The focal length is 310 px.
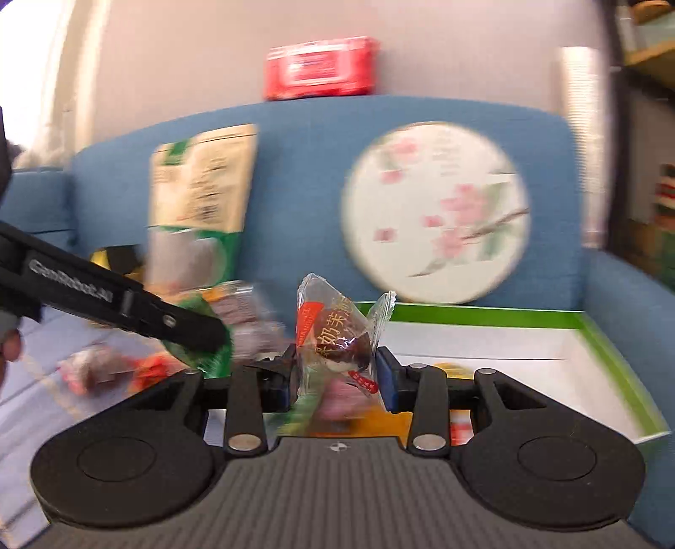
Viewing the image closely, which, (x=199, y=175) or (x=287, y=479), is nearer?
(x=287, y=479)

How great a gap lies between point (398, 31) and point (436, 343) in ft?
1.539

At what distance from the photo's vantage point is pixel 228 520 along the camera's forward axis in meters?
0.035

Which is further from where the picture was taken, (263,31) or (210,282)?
(263,31)

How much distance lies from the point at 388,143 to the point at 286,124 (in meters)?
0.170

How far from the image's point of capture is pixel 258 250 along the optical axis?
0.412 meters

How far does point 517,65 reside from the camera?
0.351 m

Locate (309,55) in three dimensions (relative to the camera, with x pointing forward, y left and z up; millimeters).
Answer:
(384, 47, 327)

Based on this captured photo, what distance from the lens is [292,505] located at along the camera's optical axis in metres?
0.040

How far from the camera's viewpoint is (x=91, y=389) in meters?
0.245

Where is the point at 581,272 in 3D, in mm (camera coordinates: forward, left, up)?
(302, -294, 3)

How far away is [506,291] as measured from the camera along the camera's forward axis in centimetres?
32.6

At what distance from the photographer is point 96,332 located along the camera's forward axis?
365 millimetres

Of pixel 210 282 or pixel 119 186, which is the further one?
pixel 119 186

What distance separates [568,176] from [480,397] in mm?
373

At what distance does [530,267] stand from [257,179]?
0.368 metres

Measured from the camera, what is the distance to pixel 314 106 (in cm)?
39.9

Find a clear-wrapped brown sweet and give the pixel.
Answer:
[341, 338]
